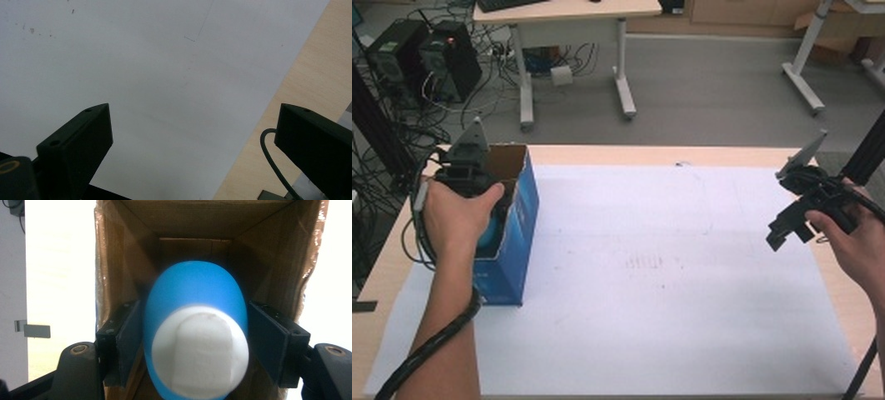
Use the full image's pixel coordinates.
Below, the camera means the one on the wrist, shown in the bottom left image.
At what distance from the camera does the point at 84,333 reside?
0.279 metres

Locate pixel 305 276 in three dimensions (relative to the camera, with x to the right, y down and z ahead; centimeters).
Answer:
(5.5, -1.0, 7.5)

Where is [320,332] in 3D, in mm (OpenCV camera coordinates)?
(193, 43, 236)

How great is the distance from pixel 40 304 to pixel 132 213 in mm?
272

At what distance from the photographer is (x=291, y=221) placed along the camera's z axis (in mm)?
91

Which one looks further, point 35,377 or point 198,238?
point 35,377

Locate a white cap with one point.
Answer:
(198, 346)

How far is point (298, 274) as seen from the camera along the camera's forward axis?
83mm

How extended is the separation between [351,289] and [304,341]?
0.793 feet

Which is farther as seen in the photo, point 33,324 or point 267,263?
point 33,324

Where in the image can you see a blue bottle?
[195,291]

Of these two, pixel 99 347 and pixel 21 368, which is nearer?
pixel 99 347

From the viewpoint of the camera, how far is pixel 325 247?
0.225m

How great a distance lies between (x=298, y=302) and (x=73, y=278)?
0.287 m

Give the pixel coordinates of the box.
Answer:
(186,225)

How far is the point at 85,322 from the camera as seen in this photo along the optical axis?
27.6 cm

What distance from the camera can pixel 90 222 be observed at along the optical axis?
0.256m

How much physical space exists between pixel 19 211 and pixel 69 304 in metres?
1.072

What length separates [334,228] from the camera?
0.223m

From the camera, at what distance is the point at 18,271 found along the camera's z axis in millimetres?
994
